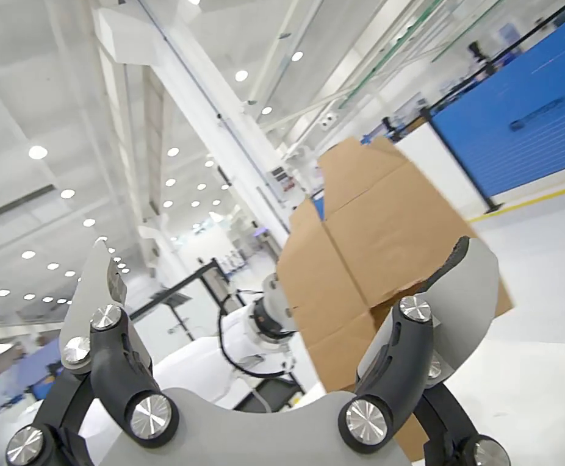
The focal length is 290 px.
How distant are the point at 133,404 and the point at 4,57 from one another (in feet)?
11.16

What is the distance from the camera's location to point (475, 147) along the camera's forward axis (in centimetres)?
242.1

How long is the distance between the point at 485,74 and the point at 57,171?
4644mm

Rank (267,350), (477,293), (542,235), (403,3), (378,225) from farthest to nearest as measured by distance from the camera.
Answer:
(403,3)
(542,235)
(267,350)
(378,225)
(477,293)

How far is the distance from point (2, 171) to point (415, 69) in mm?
5624

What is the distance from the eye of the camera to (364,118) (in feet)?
17.20

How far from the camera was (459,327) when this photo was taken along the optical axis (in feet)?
0.28

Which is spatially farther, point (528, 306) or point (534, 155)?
point (534, 155)

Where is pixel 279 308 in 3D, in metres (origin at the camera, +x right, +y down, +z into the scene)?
(-0.011, 0.092, 0.348)

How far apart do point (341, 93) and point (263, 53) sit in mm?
1791

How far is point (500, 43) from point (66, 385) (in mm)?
5133

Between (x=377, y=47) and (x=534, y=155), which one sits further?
(x=377, y=47)

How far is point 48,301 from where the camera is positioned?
17.516ft

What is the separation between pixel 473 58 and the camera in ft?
12.44

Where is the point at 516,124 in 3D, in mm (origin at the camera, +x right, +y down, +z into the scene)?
(1729, -799, 2139)

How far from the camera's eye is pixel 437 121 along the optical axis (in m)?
2.52

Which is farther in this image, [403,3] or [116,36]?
[403,3]

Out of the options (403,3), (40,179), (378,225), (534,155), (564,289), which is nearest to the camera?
(378,225)

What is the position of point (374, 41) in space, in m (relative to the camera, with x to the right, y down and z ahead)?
(1.463, -3.133, 4.670)

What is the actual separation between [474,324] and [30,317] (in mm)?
7082

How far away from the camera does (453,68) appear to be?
13.235 feet

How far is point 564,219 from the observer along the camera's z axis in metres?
1.82

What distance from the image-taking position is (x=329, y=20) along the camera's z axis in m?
4.04
